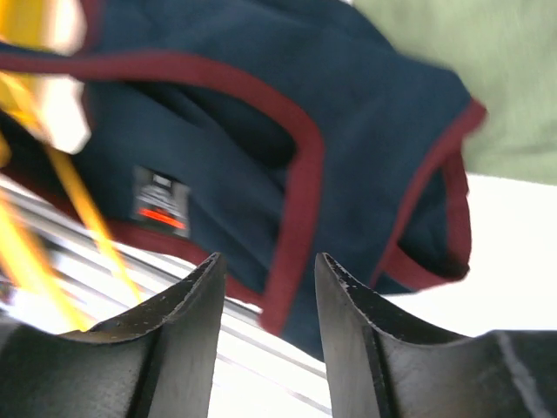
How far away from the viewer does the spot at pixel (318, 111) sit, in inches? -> Approximately 8.3 in.
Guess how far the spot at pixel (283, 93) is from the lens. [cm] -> Approximately 22.5 cm.
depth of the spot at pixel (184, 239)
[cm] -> Approximately 23.6 cm.
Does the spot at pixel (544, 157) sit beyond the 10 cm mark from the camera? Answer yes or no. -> Yes.
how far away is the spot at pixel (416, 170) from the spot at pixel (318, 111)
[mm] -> Approximately 68 mm.
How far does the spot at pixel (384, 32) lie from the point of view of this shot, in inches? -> Approximately 9.4 in.
